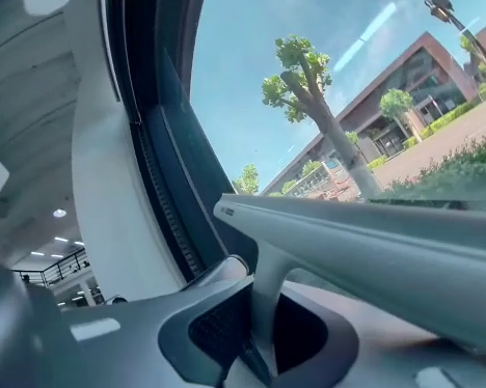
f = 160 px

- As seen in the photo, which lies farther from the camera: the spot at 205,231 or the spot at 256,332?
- The spot at 205,231.
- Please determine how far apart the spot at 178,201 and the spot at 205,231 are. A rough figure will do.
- Roughly 104 millimeters.
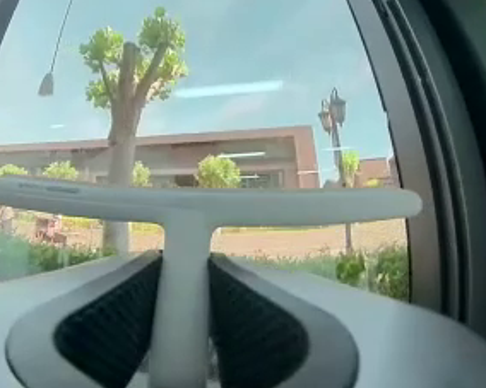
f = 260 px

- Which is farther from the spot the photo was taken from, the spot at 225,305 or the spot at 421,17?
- The spot at 421,17.
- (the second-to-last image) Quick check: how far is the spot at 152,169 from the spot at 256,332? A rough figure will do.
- Roughly 454 millimeters.
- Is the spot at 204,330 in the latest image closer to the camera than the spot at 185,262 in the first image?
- Yes.
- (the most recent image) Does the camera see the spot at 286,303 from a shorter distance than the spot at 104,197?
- Yes.
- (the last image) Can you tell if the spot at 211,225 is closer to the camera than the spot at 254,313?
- No.
